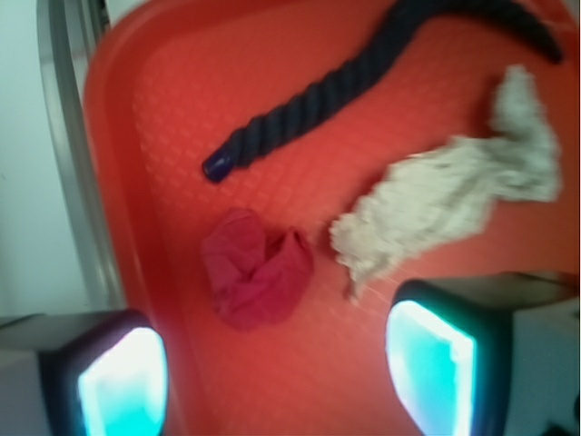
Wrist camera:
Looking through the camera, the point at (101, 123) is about 5.2in away.
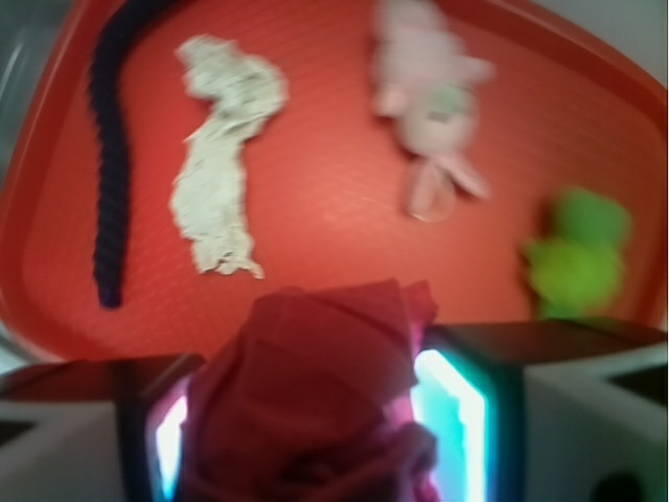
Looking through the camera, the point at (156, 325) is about 8.2in away.
